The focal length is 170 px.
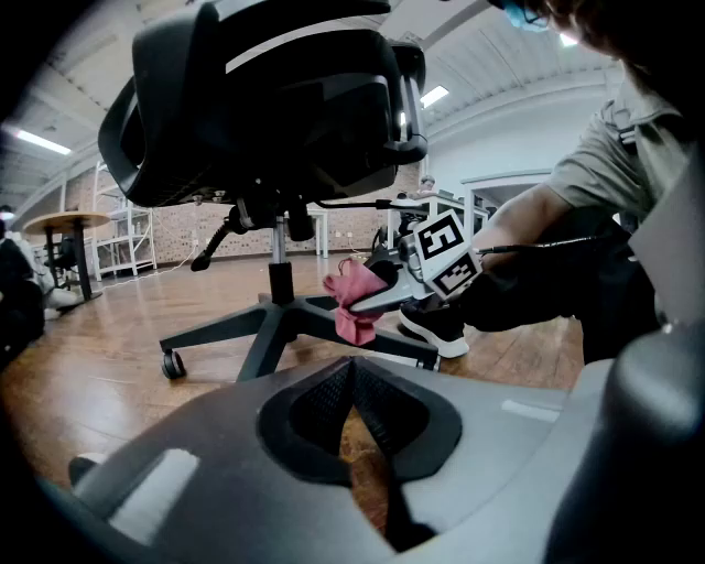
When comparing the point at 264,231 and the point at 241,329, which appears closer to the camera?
the point at 241,329

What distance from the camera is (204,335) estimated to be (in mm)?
301

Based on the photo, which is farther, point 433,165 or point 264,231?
point 433,165

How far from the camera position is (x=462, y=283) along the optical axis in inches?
7.75

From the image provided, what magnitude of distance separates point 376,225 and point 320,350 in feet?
11.567

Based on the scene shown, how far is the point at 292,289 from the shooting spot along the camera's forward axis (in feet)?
1.159

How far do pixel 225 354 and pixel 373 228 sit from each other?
3.592m

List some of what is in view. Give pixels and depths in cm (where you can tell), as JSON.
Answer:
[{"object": "caster", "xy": [172, 365]}, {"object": "base leg", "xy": [248, 332], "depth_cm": 32.6}, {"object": "cloth", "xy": [353, 299], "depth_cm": 25.0}]

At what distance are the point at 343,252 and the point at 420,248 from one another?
3.231 metres

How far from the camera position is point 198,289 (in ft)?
3.115

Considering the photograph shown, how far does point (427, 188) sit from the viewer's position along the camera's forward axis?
92.61 inches

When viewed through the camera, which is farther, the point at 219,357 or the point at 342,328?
the point at 219,357

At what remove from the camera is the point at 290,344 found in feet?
1.529

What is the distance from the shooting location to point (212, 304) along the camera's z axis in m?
0.723

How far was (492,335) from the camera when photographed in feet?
1.555

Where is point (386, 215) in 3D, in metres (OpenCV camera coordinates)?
(0.754, -1.456, 3.694)

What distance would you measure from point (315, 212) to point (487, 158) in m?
3.341

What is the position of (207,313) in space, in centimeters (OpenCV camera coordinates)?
(-68.5, 16.7, 62.7)
